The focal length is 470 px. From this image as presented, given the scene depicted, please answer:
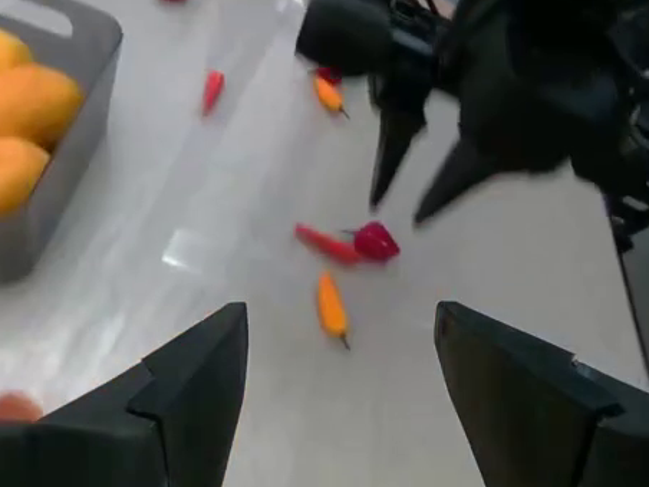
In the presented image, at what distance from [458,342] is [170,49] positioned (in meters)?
0.446

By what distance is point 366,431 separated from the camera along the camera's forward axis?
31.5 cm

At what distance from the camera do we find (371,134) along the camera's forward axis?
0.495m

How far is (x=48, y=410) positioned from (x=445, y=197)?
256 millimetres

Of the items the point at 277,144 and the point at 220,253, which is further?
the point at 277,144

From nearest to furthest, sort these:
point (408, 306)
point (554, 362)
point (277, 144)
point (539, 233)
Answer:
point (554, 362) < point (408, 306) < point (277, 144) < point (539, 233)

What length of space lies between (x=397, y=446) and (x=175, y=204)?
23.8 cm

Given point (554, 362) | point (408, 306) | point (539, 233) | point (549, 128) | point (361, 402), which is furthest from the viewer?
point (539, 233)

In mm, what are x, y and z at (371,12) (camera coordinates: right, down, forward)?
(21, -103, 210)

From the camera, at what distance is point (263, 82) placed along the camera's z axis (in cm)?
47.4

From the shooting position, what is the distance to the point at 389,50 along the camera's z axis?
0.219 meters

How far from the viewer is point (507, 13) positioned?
19.8cm

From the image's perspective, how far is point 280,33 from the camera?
53.3 cm

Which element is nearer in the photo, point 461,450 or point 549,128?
point 549,128

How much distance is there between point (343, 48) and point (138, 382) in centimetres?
18.5

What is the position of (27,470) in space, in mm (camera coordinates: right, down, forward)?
(-23, 18, 34)

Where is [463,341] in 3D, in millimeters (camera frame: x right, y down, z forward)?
(27, 19, 94)

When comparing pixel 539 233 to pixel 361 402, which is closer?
pixel 361 402

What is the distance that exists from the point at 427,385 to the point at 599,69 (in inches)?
9.70

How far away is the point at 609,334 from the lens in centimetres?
46.8

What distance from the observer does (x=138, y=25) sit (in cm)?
45.0

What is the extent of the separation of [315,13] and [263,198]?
0.661 ft

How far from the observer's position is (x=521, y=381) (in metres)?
0.074
